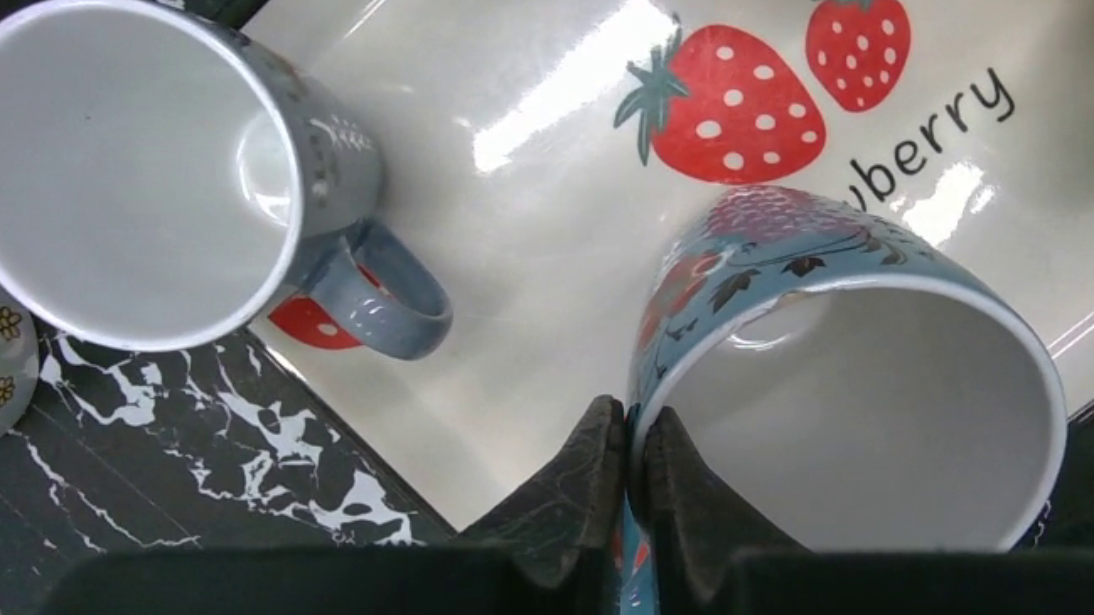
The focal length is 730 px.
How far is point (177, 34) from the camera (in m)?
0.143
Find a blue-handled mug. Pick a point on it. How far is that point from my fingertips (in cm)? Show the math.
Where the fingertips would meet: pixel (636, 416), depth ~ 14.9 cm
Blue-handled mug: pixel (167, 169), depth ~ 20.4 cm
Forward = object depth - fingertip depth = 20.4 - 14.9 = 5.5 cm
Right of the fingertips ~ -13.3 cm
Down from the fingertips ~ -6.3 cm
Total distance = sqrt(forward**2 + right**2 + down**2) = sqrt(5.5**2 + (-13.3)**2 + (-6.3)**2) = 15.7 cm
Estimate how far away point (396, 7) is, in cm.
21.6
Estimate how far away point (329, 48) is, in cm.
21.7
